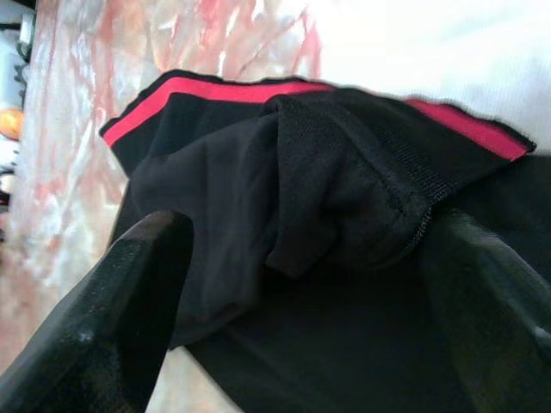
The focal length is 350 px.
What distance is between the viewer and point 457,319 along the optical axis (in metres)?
0.074

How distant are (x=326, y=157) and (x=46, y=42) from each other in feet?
2.092

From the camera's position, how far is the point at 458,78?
0.405 ft

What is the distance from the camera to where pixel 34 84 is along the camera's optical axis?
0.570m

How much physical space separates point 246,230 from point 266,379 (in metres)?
0.076

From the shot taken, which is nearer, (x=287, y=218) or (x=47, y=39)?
(x=287, y=218)

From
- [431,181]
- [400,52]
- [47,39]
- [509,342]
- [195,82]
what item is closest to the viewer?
[509,342]

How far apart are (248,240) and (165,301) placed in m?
0.045

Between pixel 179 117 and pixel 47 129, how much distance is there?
39.4cm

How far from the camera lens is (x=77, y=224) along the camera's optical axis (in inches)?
14.54

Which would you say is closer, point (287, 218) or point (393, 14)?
point (287, 218)

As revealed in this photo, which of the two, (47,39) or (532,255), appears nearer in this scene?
(532,255)

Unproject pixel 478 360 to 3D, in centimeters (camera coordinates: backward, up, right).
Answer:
(-6.8, -3.0, 3.9)

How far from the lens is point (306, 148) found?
0.313 feet

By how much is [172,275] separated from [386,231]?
52 mm

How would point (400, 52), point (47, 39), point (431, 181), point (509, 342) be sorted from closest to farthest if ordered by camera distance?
1. point (509, 342)
2. point (431, 181)
3. point (400, 52)
4. point (47, 39)

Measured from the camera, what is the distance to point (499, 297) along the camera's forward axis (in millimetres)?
63

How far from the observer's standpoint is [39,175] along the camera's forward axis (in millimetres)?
488

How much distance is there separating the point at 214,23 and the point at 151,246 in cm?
21.5

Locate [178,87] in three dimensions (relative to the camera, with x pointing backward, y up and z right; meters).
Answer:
(-0.205, 0.070, -0.059)

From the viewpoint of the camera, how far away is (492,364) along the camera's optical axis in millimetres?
65

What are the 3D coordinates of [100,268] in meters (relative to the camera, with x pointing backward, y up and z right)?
(-0.065, -0.012, -0.033)

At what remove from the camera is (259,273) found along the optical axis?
121 mm
